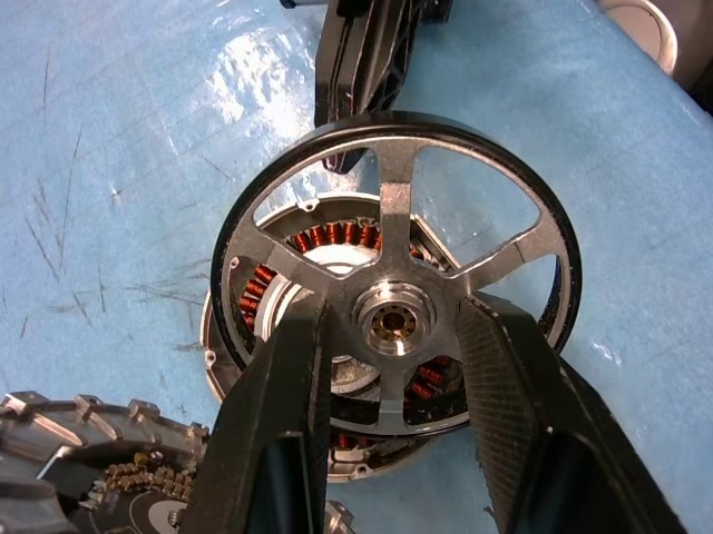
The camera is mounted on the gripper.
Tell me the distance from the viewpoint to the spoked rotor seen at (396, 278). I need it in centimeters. 10 centimeters or so.
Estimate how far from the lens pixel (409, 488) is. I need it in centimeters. 15 centimeters from the camera.
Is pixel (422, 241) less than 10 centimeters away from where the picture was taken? No.
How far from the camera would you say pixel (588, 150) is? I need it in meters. Around 0.17 meters.
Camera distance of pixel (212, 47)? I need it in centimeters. It's roughly 23 centimeters from the lens.
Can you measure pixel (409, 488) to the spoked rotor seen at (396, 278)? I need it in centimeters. roughly 10 centimeters
